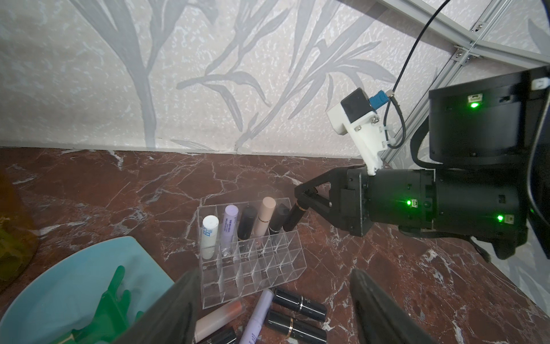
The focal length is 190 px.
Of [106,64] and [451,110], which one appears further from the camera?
[106,64]

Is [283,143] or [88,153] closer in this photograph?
[88,153]

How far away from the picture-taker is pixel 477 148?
142 millimetres

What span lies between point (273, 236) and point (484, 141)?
243 mm

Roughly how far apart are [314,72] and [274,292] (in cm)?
45.6

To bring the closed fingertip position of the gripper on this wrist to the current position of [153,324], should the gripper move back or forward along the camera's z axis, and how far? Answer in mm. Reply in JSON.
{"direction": "back", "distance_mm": 32}

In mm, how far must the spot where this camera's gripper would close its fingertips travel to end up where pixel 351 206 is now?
130

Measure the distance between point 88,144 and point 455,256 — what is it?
858 millimetres

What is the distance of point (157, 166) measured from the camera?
39.4 centimetres

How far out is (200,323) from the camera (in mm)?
220

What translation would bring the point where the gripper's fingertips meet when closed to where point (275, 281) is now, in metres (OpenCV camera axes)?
(0.003, 0.106, 0.197)

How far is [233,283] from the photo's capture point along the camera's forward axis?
27.2cm

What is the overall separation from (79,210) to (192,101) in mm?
268

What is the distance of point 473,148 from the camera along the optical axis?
144mm

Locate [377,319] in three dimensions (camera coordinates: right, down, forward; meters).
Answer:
(0.037, 0.050, 0.069)

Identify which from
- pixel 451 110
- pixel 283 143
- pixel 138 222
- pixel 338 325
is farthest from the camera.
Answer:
pixel 283 143

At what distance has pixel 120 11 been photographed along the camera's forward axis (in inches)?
12.12

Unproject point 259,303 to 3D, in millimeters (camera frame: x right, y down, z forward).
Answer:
(-20, 165, 255)

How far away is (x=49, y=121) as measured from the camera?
1.188 ft

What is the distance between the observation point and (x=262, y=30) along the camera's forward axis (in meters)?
0.389

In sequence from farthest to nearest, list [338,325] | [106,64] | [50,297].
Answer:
[106,64] > [338,325] > [50,297]

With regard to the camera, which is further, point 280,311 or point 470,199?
point 280,311

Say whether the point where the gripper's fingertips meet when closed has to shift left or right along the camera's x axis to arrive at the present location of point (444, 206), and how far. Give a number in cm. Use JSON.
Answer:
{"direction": "right", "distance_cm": 14.7}

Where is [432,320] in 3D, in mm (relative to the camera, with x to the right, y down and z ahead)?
(266, 234, 322)

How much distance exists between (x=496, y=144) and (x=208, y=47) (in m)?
0.428

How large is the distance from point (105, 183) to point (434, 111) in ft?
1.520

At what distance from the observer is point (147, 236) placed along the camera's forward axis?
11.40 inches
